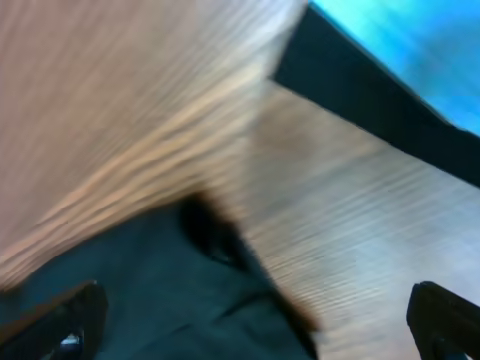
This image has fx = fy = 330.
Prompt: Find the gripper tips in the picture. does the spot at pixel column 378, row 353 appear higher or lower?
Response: lower

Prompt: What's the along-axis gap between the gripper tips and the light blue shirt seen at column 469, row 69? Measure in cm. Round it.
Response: 6

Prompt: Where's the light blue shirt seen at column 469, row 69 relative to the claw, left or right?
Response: right

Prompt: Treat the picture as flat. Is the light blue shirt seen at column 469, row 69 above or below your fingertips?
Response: above

